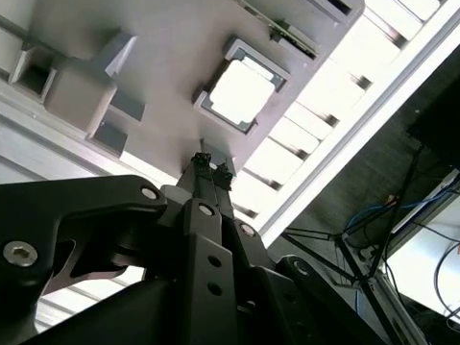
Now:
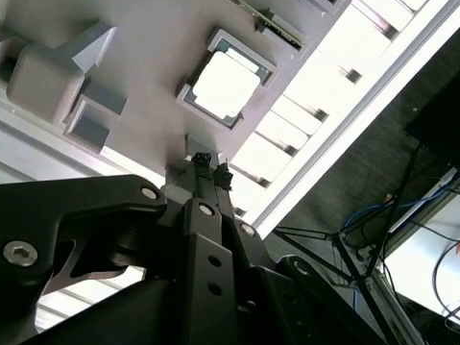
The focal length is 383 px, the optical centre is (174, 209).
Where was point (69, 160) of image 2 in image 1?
[85, 162]
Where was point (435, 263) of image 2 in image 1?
[437, 263]
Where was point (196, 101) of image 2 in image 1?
[212, 107]
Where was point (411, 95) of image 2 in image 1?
[416, 99]
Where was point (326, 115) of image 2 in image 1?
[336, 121]
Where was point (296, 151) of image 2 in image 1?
[307, 155]
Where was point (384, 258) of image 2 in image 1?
[386, 258]
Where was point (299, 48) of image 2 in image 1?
[313, 57]
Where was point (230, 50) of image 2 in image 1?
[246, 59]
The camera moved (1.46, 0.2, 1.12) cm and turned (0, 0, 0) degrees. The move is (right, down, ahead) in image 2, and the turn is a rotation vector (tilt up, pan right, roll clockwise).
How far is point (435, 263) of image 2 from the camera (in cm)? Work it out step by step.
Match in image 1: (437, 263)
Lens distortion: small
Corrected for the turn = (437, 263) rotated by (0, 0, 0) degrees = (437, 263)
Parallax in x = 437 - 435 = 2 px, too small to triangulate
Depth ≈ 133.5 cm
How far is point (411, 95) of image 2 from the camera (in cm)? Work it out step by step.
Match in image 1: (416, 99)
Lens distortion: small
Corrected for the turn = (416, 99) rotated by (0, 0, 0) degrees = (416, 99)
Parallax in x = 416 - 411 = 5 px, too small to triangulate
Depth ≈ 116.3 cm
